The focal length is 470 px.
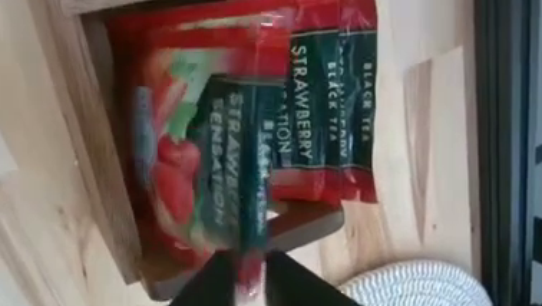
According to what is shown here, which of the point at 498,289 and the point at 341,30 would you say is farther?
the point at 498,289

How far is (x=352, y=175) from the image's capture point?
0.151 m

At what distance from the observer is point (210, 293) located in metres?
0.079

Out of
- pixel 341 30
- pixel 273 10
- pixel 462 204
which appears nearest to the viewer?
pixel 273 10

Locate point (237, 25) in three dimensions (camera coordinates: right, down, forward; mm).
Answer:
(-8, -29, 108)

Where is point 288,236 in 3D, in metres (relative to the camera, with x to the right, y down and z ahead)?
(0.005, 0.026, 0.146)

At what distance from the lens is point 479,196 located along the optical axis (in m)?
0.298

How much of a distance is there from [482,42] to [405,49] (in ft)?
0.160

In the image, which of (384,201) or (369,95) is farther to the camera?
(384,201)

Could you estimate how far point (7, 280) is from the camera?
0.166 metres

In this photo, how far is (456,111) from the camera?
271 mm

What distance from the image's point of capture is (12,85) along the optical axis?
153 mm

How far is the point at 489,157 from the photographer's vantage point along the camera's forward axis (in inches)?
11.26

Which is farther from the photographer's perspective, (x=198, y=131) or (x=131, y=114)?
(x=131, y=114)

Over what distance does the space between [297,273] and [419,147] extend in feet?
0.617

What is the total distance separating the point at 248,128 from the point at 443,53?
0.601 feet

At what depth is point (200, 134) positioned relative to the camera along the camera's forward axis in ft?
0.381

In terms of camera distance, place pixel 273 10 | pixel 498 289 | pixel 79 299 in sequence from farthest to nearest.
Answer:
pixel 498 289, pixel 79 299, pixel 273 10

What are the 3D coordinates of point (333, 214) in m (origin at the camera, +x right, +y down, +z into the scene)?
(0.020, 0.020, 0.155)

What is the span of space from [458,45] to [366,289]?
136mm

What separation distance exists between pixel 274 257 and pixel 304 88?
0.192 feet

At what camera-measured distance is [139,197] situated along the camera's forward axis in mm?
139

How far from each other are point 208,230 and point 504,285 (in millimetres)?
266
